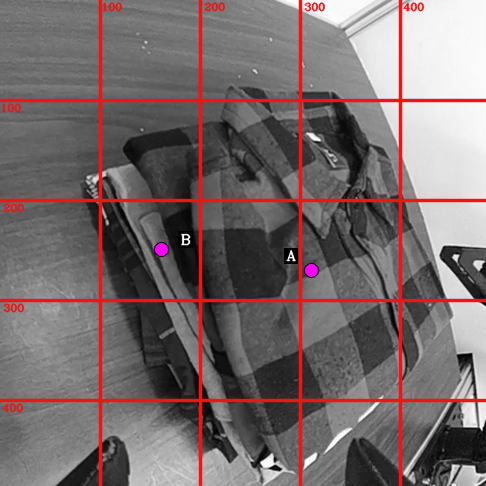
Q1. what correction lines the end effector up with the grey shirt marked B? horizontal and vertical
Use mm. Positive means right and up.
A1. (-44, +11)

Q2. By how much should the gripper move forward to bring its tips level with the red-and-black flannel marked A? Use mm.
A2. 129

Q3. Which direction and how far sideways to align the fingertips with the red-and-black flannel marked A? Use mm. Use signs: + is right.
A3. +43

